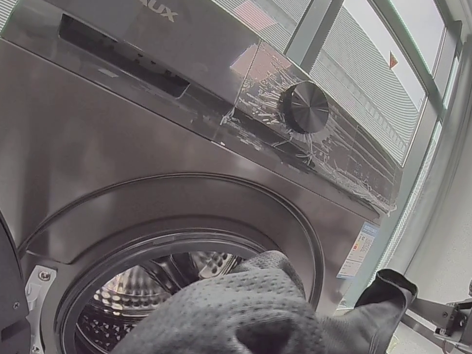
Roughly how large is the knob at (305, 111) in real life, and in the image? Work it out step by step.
Physical span ≈ 5.7 cm
Edge pixels: (296, 84), (313, 132)
Span in the image = √((313 − 296)² + (132 − 84)²) = 51 px
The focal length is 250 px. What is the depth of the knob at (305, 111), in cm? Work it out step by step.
Depth = focal length × physical span ÷ span in the image = 250 × 5.7 ÷ 51 = 27.9 cm
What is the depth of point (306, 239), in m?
0.35
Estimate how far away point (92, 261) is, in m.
0.21
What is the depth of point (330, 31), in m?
1.18
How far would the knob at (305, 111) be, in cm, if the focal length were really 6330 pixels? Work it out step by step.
Depth = focal length × physical span ÷ span in the image = 6330 × 5.7 ÷ 51 = 707.5 cm
